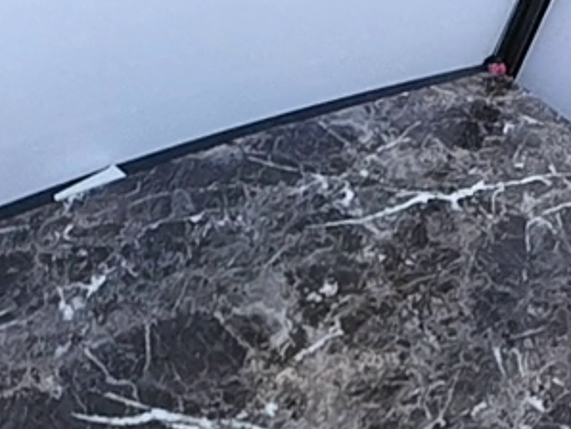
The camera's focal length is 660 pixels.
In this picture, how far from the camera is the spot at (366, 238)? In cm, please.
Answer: 50.2 cm.
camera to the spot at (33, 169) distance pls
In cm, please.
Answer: 48.0 cm.
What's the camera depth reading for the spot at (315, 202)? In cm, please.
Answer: 52.1 cm.
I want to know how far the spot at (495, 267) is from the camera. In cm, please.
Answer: 50.7 cm.
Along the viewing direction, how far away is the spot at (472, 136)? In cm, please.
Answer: 65.0 cm.
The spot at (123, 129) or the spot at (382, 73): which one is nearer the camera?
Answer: The spot at (123, 129).
